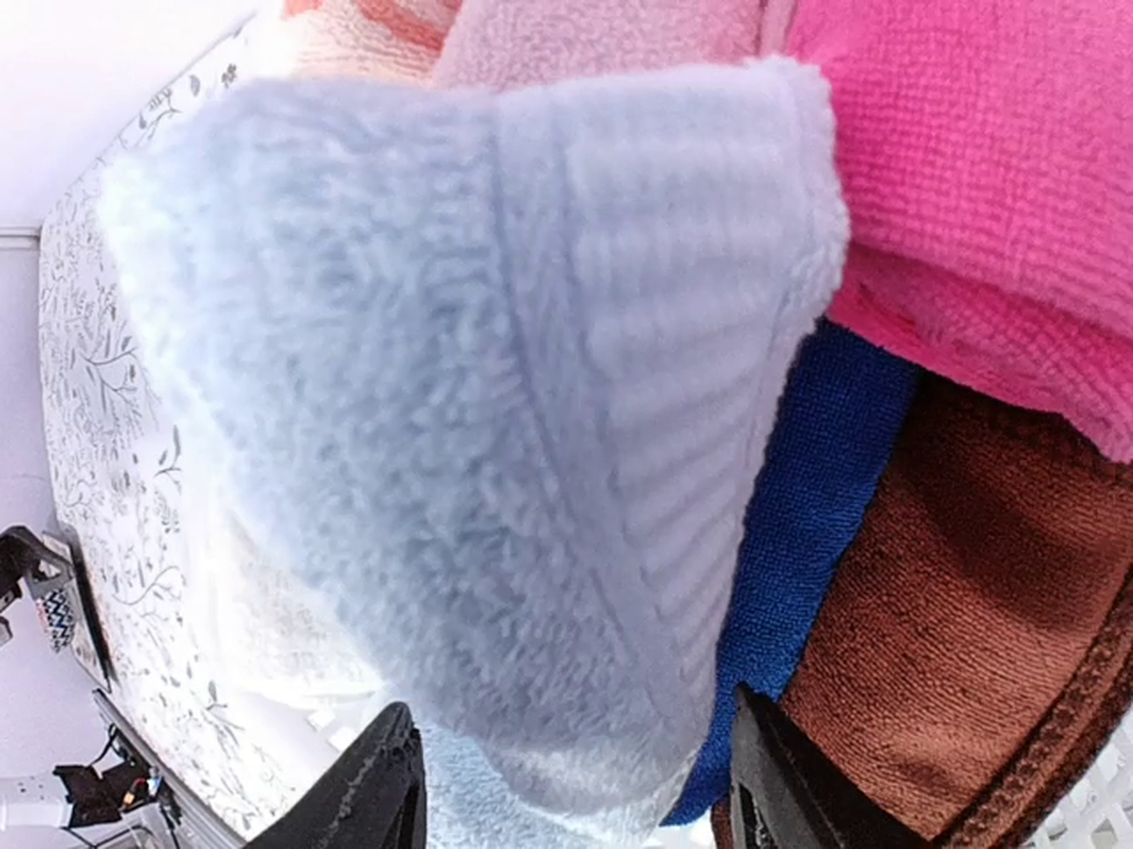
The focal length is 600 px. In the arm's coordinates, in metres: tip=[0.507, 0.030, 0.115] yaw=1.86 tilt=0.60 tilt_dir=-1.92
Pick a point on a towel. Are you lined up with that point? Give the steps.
Towel: at (478, 375)
Going straight down, the gripper lands at: (733, 551)
Gap right in the image ≈ 0.015 m, after correcting for the viewing angle (in raw pixels, the point is left of the landing spot)
Gap up in the image ≈ 0.060 m
Image right, in the arm's axes = (cos(yaw), sin(yaw)) = (cos(1.86), sin(1.86)) = (-0.285, 0.958)
Image up, in the arm's axes = (-sin(yaw), cos(yaw)) = (-0.958, -0.285)
Move = gap right × image right + gap up × image up = 0.015 × (-0.285, 0.958) + 0.060 × (-0.958, -0.285) = (-0.062, -0.003) m
Target = tip + move = (0.507, 0.030) + (-0.062, -0.003) = (0.445, 0.027) m
Distance to move = √((-0.062)² + (-0.003)²) = 0.062 m
Lined up (within 0.02 m)? 0.062 ≥ 0.02, so no
